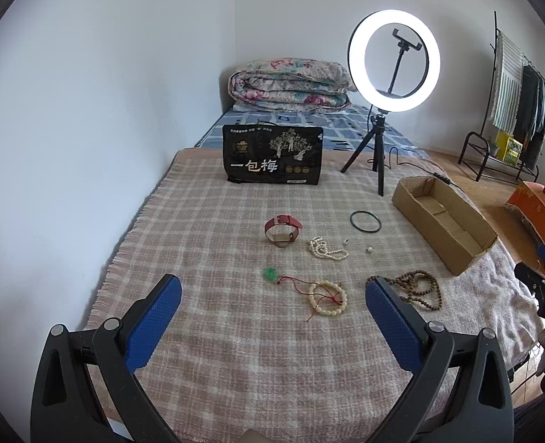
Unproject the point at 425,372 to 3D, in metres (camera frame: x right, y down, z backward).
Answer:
(0.047, 0.047, -0.044)

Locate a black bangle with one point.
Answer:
[365, 222]

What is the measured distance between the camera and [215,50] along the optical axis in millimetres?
872

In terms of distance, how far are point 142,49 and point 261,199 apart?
0.487 metres

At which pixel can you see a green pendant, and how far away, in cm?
(269,274), 34.9 cm

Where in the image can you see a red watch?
(283,229)

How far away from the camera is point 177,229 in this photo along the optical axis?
41.5cm

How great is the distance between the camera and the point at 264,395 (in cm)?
21.0

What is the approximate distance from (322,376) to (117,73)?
0.630 meters

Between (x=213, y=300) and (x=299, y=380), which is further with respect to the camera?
(x=213, y=300)

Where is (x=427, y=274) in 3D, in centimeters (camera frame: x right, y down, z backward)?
(27.8, 9.8, -32.2)

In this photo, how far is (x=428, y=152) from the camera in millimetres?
1689

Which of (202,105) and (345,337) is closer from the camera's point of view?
(345,337)

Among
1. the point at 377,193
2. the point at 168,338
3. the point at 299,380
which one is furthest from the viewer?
the point at 377,193

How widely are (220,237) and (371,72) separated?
70.32 inches

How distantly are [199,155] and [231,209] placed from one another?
0.977 ft

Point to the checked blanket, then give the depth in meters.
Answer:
[216,366], 0.235 meters

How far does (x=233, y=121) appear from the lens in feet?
3.395

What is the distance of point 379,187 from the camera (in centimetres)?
53.4

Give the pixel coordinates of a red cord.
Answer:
(299, 281)

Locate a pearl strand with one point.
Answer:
(323, 250)

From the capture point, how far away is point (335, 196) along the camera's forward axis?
50.9 centimetres

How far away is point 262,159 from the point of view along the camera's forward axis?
51.6 cm
